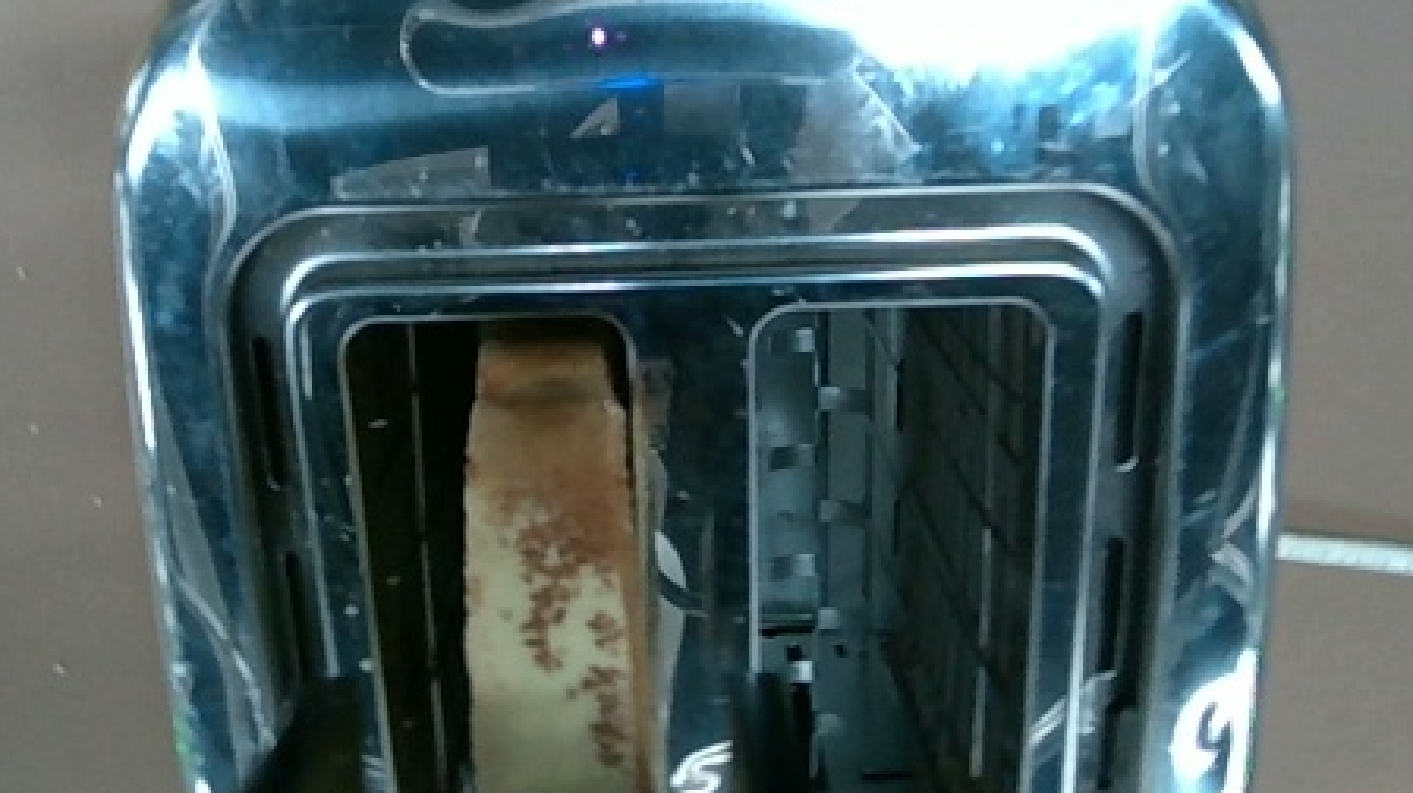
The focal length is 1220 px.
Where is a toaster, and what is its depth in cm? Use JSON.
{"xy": [882, 127], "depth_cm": 14.4}
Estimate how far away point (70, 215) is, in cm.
34.2
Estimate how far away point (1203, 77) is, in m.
0.142
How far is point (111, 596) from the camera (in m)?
0.374
